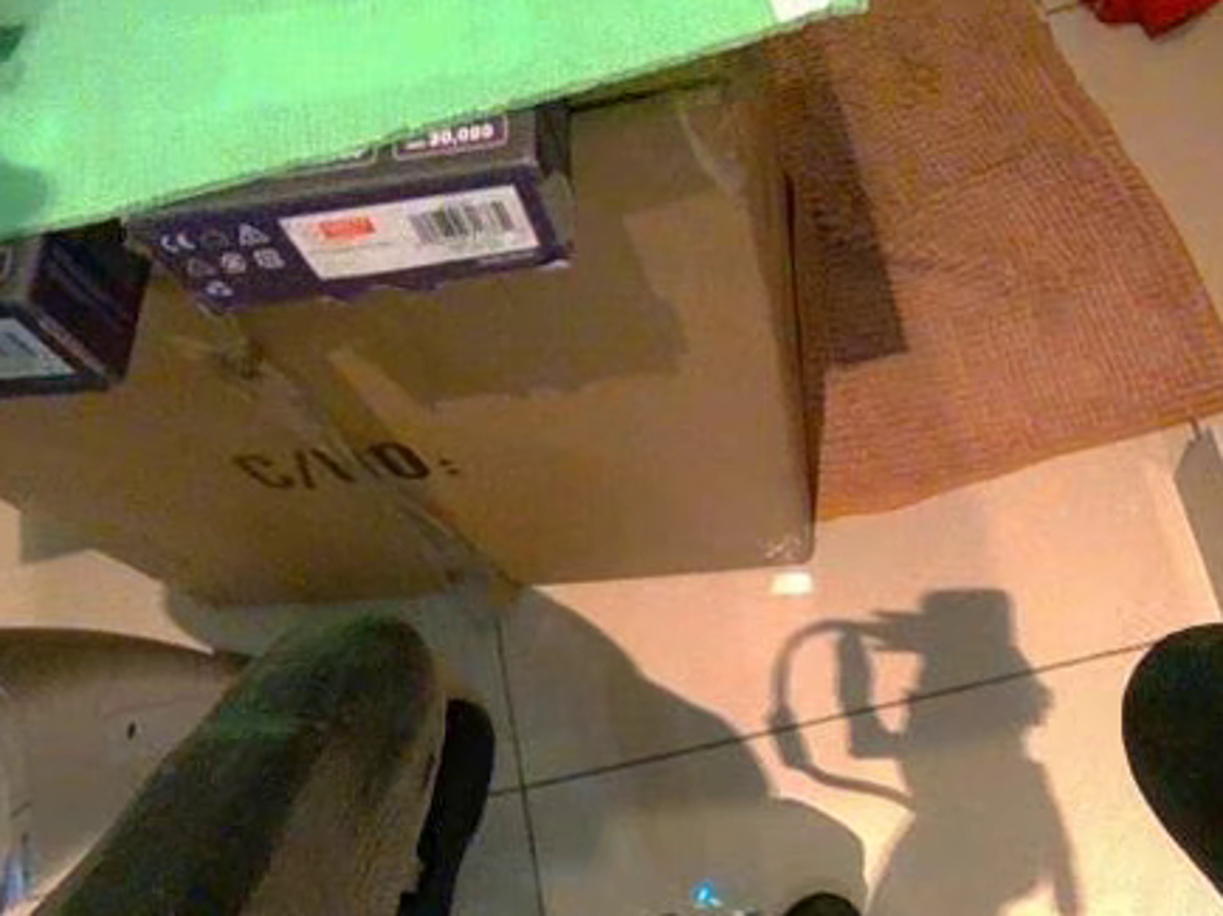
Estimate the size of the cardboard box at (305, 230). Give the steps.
Actual size ≈ 13.5 cm
Edges: (157, 259), (567, 181)
Apparent size = sqrt((567 - 157)^2 + (259 - 181)^2) = 417 px
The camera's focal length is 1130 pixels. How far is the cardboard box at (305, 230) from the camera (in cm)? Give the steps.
Depth = focal length * actual size / apparent size = 1130 * 13.5 / 417 = 36.6 cm
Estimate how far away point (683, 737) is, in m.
0.82
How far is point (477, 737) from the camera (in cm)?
83.5
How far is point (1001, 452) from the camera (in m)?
0.83
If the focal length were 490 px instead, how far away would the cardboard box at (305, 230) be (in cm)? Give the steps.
Depth = focal length * actual size / apparent size = 490 * 13.5 / 417 = 15.9 cm
